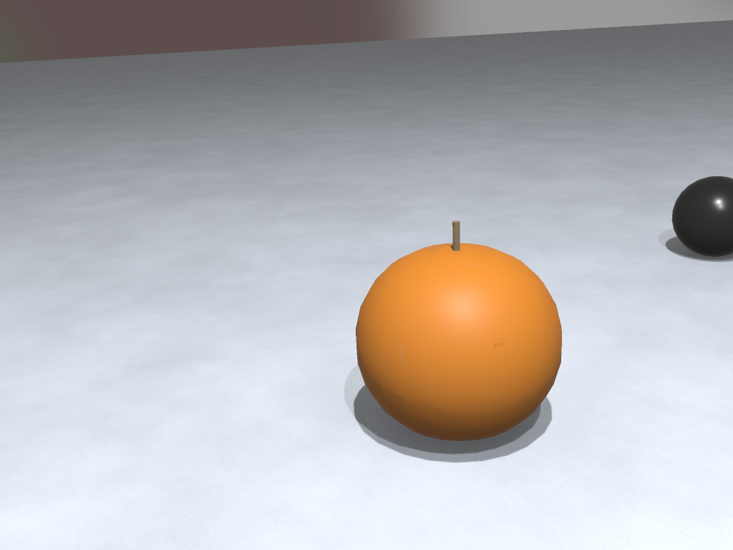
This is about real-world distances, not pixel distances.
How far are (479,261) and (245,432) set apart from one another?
11.0cm

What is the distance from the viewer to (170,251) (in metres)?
0.527

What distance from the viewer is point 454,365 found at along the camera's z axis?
0.242 metres

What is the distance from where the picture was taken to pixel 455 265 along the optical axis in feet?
0.841

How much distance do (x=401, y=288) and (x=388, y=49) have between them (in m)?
3.250

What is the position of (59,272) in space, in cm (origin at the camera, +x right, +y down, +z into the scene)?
(-19.8, -0.2, 49.3)

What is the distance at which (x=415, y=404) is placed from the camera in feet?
0.827

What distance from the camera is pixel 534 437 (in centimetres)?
27.7

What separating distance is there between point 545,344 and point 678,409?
76 mm

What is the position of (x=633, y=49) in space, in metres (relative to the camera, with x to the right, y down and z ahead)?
(0.870, -0.735, 2.493)

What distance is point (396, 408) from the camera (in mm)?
259

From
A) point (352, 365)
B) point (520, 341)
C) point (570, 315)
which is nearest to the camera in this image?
point (520, 341)

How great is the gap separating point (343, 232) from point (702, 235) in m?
0.238

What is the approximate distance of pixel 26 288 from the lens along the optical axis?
464 mm

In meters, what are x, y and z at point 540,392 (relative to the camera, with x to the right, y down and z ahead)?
(0.058, 0.039, 0.257)

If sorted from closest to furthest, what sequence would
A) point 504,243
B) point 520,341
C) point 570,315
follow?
point 520,341 < point 570,315 < point 504,243

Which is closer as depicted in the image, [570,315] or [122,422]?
[122,422]

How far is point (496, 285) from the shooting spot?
0.250m

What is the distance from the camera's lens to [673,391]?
1.000 ft

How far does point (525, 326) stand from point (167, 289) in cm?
26.4

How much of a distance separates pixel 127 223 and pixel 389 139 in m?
0.426

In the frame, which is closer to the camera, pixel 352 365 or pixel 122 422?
pixel 122 422

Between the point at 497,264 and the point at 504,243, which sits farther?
the point at 504,243
